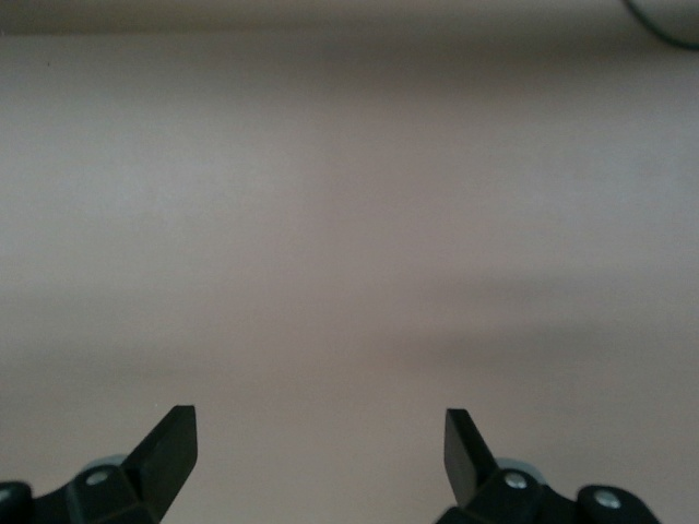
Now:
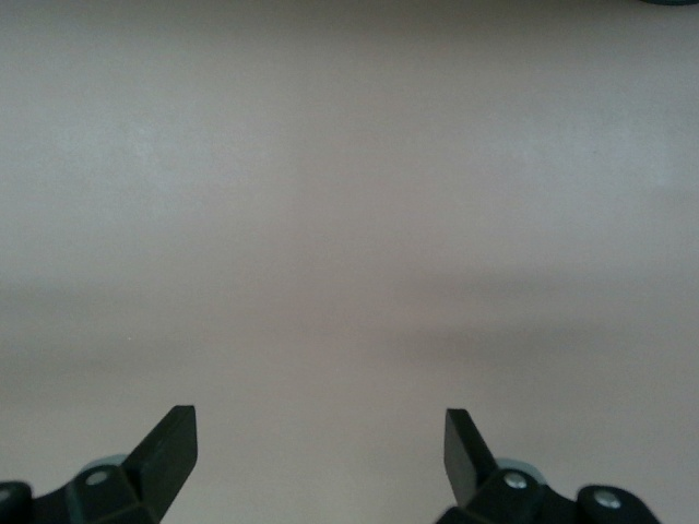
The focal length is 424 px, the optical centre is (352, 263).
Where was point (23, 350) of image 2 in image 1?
[49, 419]
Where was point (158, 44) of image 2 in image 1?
[186, 111]
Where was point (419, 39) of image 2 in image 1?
[448, 98]
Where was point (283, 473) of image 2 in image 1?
out of view
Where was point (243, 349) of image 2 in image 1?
[271, 417]
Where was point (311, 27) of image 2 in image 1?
[338, 90]
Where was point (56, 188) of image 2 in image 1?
[84, 255]
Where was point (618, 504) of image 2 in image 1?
on the gripper
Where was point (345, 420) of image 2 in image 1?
[379, 490]
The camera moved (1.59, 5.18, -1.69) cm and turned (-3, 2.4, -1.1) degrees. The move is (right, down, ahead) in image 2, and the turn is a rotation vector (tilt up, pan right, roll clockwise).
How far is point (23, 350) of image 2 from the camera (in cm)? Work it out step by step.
Same point in image 1: (49, 419)
Lens distortion: small
Corrected for the turn = (49, 419) rotated by (3, -2.4, 1.1) degrees = (24, 393)
Shift in y = 393 - 350 = 43 px
Pixels from centre = 393 - 263 = 130 px
Depth = (focal length * move down - pixels from centre * move ahead) / shift = (424 * 5.18 - 130 * (-1.69)) / 43 = (2196.32 - (-219.7)) / 43 = 2416.02 / 43 = 56.2 cm
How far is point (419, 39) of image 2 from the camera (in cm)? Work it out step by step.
Same point in image 1: (448, 98)
Lens distortion: small
Corrected for the turn = (448, 98) rotated by (3, -2.4, 1.1) degrees = (435, 75)
Shift in y = 75 - 39 = 36 px
Pixels from centre = 75 - 263 = -188 px
Depth = (focal length * move down - pixels from centre * move ahead) / shift = (424 * 5.18 - (-188) * (-1.69)) / 36 = (2196.32 - 317.72) / 36 = 1878.6 / 36 = 52.2 cm
